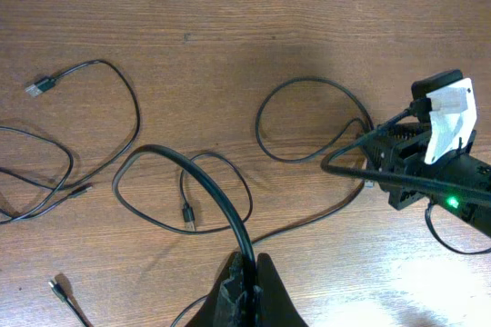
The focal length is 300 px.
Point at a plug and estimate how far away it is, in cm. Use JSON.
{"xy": [45, 83], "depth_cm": 34.2}
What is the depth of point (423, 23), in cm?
43.6
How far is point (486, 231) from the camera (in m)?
0.25
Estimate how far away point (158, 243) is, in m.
0.35
